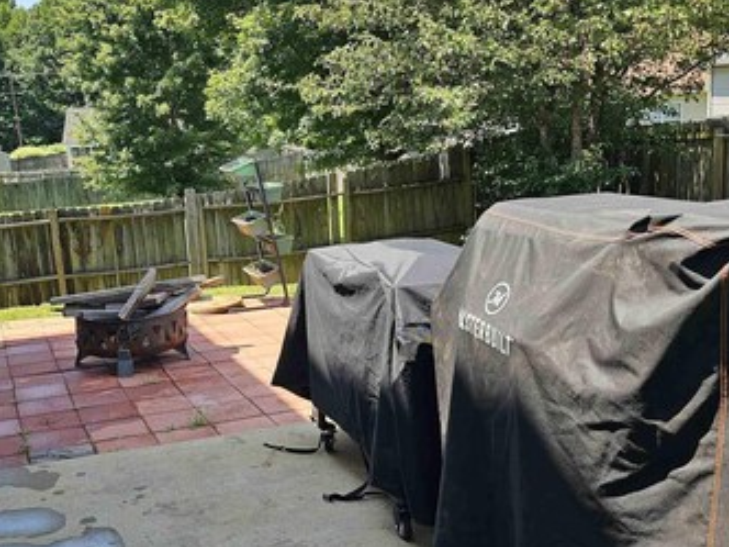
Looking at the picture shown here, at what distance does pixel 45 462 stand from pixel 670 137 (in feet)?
26.3

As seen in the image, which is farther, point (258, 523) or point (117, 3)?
point (117, 3)

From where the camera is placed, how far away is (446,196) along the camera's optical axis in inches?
456

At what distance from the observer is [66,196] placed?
2594 cm

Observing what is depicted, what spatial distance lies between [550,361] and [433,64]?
7.28 meters

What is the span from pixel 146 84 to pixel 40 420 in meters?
14.7

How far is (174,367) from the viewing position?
674 cm

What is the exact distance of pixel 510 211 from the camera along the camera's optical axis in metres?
2.90

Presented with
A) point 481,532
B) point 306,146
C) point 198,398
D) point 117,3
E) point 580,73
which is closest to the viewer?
point 481,532

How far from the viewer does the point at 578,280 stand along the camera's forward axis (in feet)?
7.77

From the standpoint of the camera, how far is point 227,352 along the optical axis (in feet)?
23.5

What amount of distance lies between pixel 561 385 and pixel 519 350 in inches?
8.2

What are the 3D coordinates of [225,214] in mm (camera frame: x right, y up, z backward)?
(-1686, 709, -10286)

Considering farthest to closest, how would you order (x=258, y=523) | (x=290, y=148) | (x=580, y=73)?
1. (x=290, y=148)
2. (x=580, y=73)
3. (x=258, y=523)

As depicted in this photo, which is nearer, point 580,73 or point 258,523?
point 258,523

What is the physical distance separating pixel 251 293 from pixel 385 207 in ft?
7.23

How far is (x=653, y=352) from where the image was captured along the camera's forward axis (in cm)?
209

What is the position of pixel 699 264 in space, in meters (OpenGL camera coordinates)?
(0.75, 0.02, -2.04)

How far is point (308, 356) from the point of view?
4.92 metres

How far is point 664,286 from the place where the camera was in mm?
2109

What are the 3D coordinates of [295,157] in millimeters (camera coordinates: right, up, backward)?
(-1361, 2234, -16699)

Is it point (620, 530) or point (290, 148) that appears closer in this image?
point (620, 530)

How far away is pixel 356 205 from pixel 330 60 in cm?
177
